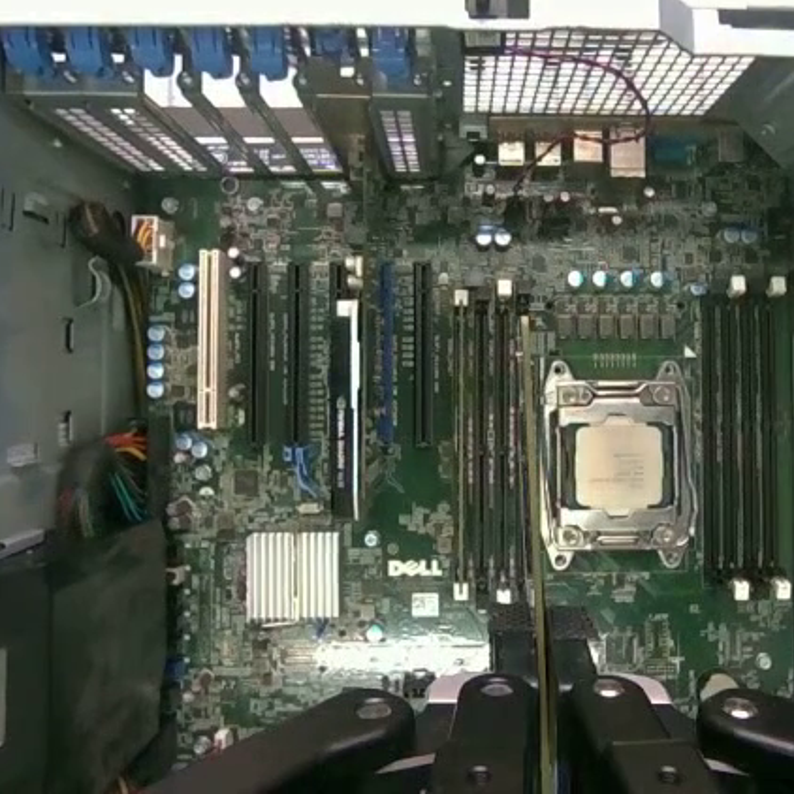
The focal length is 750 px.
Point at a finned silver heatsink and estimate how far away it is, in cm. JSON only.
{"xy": [290, 567], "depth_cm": 35.6}
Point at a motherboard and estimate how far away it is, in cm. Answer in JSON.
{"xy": [465, 384], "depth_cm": 37.1}
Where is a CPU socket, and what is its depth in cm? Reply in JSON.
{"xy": [616, 469], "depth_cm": 36.6}
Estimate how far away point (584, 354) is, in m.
0.375
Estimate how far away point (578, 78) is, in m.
0.301
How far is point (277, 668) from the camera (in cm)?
36.3
